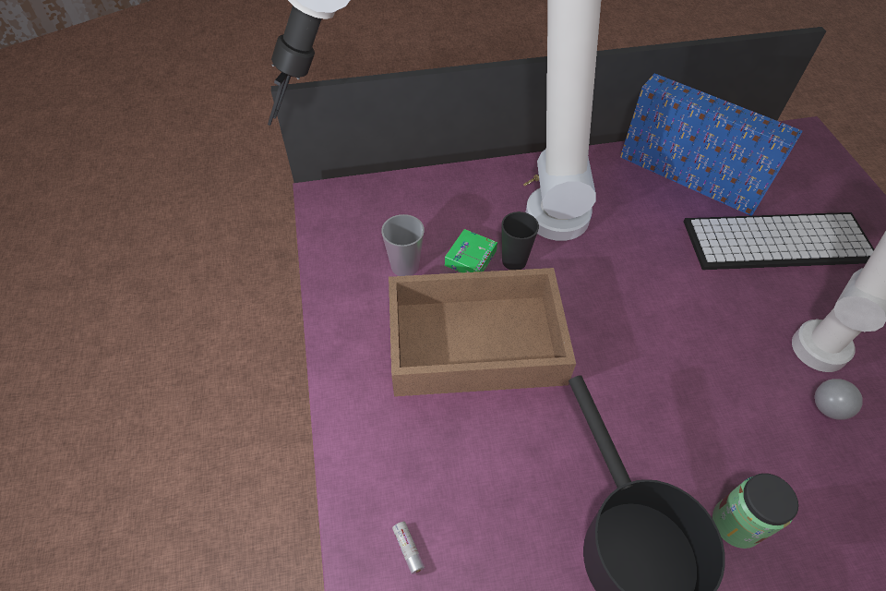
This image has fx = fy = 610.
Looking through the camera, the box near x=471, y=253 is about 1.19 meters away.
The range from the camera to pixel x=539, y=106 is 1.46 meters.
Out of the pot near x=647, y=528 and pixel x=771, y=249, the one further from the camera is pixel x=771, y=249.
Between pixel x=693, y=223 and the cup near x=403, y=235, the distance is 0.60 meters.
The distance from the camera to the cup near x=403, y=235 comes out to 1.18 meters.
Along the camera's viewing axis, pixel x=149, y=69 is 2.75 meters out.
